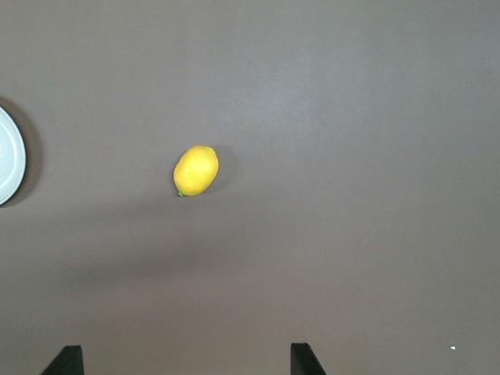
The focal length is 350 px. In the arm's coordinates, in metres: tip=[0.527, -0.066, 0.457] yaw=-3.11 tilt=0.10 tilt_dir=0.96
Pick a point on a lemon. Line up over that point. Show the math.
Lemon: pixel (197, 166)
Going straight down, the gripper lands at: (218, 202)
Error right in the image ≈ -0.029 m
Error up in the image ≈ 0.065 m
Image right, in the arm's axes = (cos(yaw), sin(yaw)) = (cos(-3.11), sin(-3.11)) = (-1.000, -0.032)
Image up, in the arm's axes = (-sin(yaw), cos(yaw)) = (0.032, -1.000)
Move = error right × image right + error up × image up = -0.029 × (-1.000, -0.032) + 0.065 × (0.032, -1.000) = (0.031, -0.064) m
Goal = tip + move = (0.527, -0.066) + (0.031, -0.064) = (0.558, -0.130) m
Length of the move = √(0.031² + (-0.064)²) = 0.071 m
Lined up to begin with (within 0.02 m)? 0.071 ≥ 0.02, so no
